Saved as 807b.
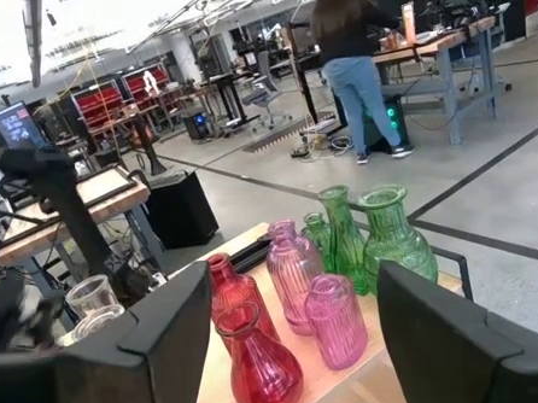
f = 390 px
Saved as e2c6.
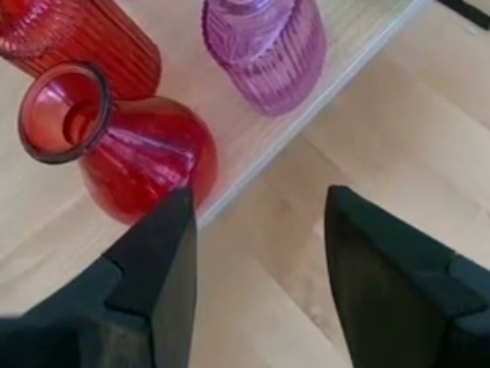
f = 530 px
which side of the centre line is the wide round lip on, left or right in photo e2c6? left
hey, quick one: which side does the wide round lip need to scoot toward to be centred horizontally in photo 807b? left
